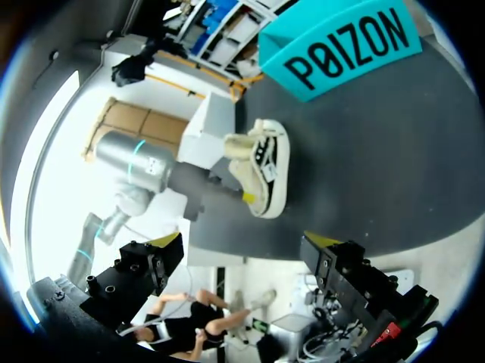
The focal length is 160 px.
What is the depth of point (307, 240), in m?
0.095
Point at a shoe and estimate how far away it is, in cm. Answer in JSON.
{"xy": [258, 154], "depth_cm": 33.1}
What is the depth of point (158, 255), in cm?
7.1
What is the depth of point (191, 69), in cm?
189.4
